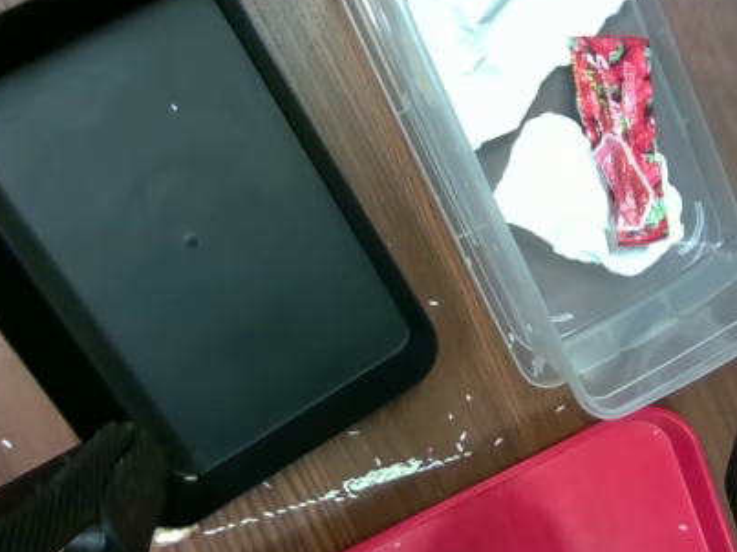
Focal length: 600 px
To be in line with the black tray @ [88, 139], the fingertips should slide 19.9 cm left.
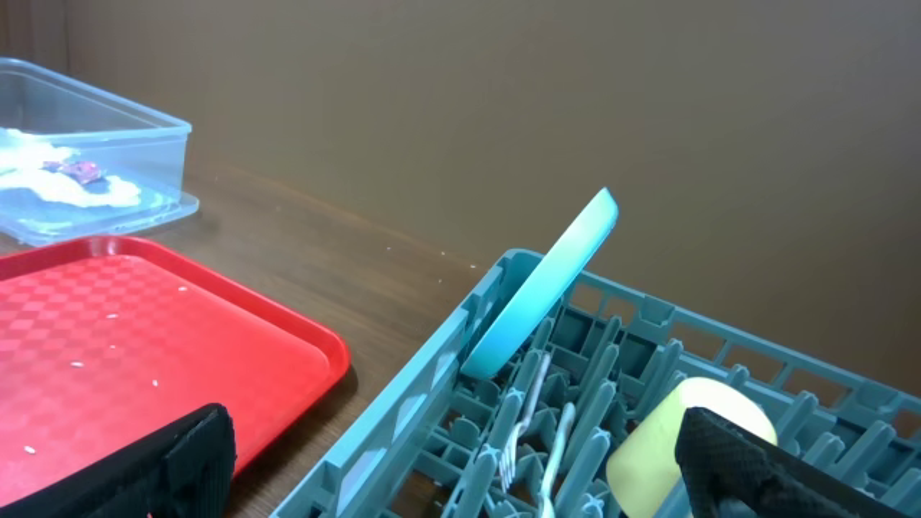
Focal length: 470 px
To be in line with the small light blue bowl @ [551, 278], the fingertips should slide 5.9 cm right.
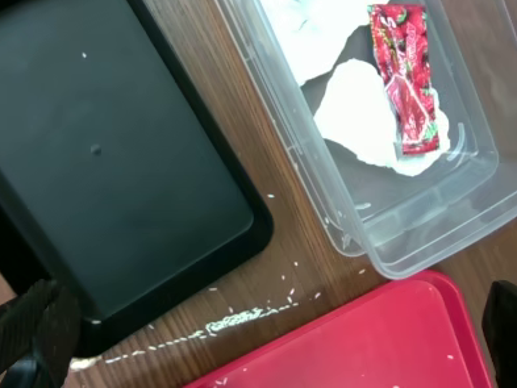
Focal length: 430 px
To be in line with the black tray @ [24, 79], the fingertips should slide 19.9 cm left.
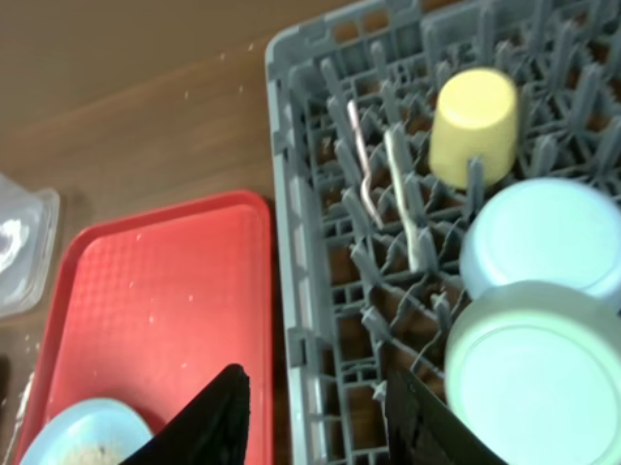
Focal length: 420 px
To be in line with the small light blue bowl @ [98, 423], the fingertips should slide 22.7 cm left.
